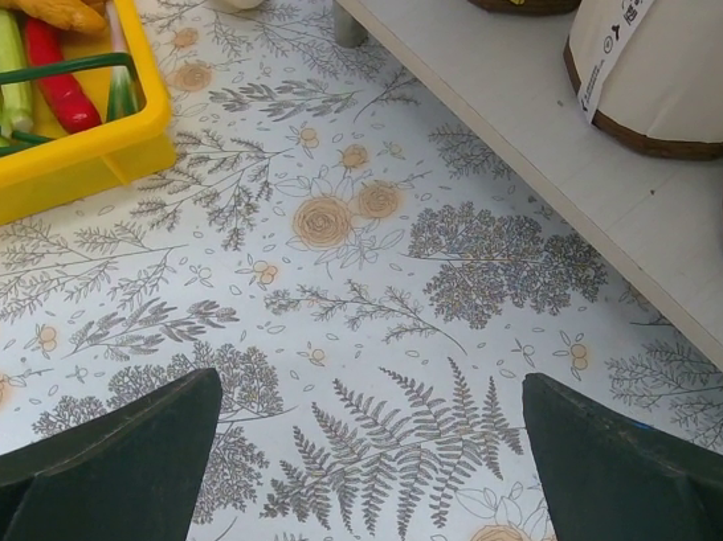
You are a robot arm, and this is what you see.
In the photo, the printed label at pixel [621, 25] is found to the right of the gripper.
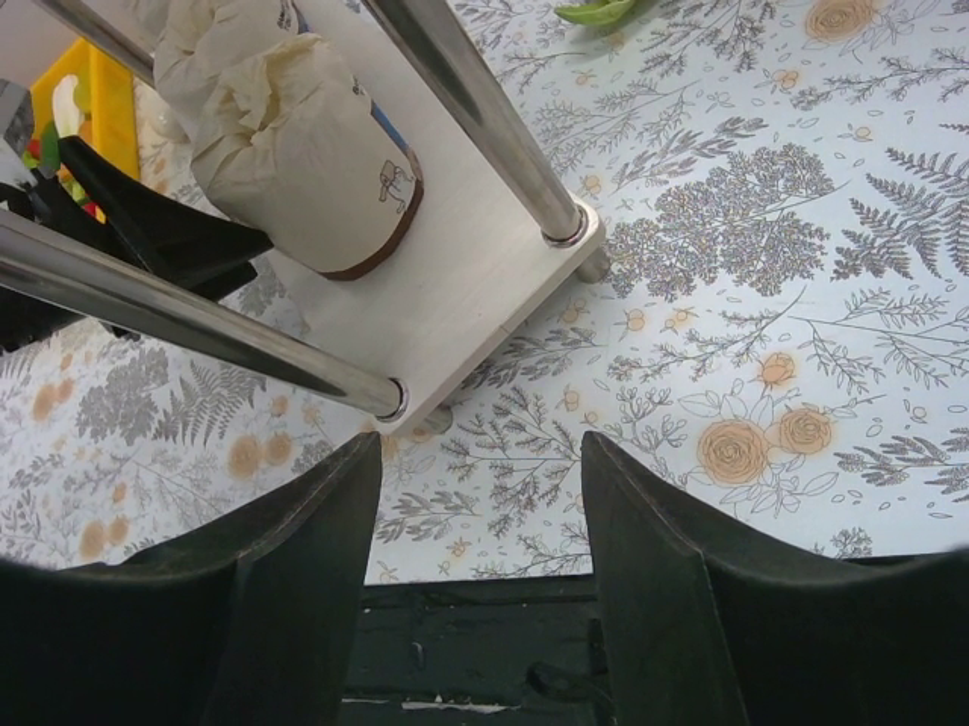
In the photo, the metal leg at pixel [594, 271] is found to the right of the gripper.
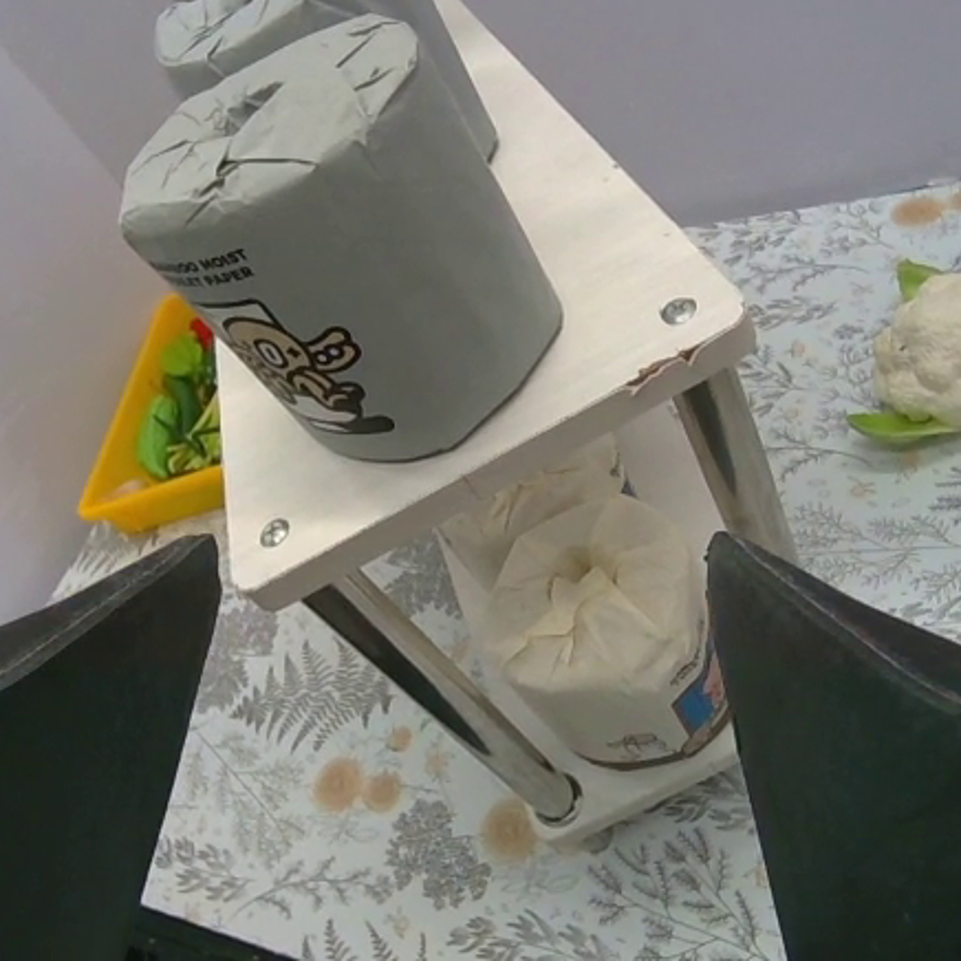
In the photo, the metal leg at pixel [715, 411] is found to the right of the gripper.
